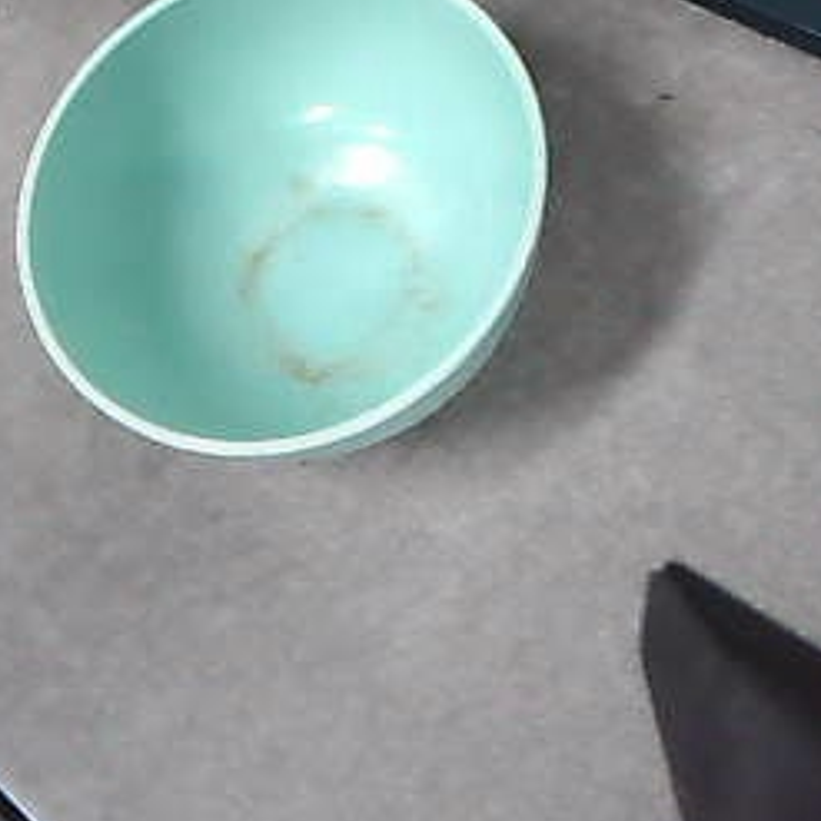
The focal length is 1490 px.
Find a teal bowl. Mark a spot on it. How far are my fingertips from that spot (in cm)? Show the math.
Where the fingertips would meet: pixel (210, 618), depth ≈ 12.3 cm
Teal bowl: pixel (280, 211), depth ≈ 38.1 cm
Ahead = object depth - fingertip depth = 38.1 - 12.3 = 25.8 cm
Right of the fingertips ≈ 2.0 cm
Down from the fingertips ≈ -4.2 cm
Distance = √(ahead² + right² + down²) = √(25.8² + 2.0² + (-4.2)²) = 26.2 cm
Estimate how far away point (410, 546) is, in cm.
34.3
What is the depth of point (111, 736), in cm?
35.0
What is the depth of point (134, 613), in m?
0.360
